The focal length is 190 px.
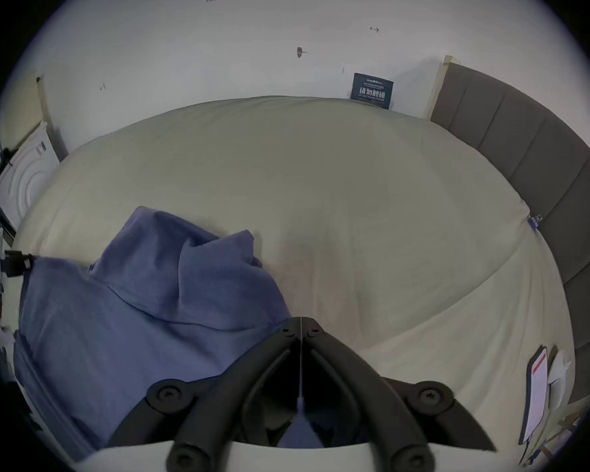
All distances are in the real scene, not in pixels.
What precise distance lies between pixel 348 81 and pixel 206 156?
66.8 cm

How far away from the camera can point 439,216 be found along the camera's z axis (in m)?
0.20

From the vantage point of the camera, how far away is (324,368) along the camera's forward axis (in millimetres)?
64

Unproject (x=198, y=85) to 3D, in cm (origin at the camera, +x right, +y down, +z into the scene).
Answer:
(-40.4, -61.3, 54.3)

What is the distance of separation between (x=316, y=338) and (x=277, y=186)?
0.18 m

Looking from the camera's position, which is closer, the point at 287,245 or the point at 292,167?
the point at 287,245

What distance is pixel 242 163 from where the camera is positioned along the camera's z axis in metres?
0.26

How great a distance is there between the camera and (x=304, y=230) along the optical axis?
187 millimetres

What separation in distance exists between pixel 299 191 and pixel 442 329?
214mm

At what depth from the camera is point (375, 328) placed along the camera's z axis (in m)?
0.13

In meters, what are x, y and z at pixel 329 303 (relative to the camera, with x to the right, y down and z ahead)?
(0.027, 0.054, 0.143)

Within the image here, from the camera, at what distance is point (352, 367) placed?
58 mm

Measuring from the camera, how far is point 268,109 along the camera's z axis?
1.473ft

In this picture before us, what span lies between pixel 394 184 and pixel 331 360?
0.812ft

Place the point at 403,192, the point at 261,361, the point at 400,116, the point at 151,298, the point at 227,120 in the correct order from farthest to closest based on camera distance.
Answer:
the point at 400,116 → the point at 227,120 → the point at 403,192 → the point at 151,298 → the point at 261,361

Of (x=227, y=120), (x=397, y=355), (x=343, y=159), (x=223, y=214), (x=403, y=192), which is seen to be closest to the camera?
(x=397, y=355)

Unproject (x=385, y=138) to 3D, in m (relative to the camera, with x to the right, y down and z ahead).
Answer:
(0.197, -0.216, 0.346)

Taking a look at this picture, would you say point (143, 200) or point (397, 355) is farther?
point (143, 200)

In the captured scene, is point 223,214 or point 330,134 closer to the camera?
point 223,214

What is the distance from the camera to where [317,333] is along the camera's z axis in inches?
3.44

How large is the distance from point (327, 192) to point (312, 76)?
0.66 meters

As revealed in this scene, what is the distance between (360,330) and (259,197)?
0.566 ft

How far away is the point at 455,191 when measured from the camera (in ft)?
0.77
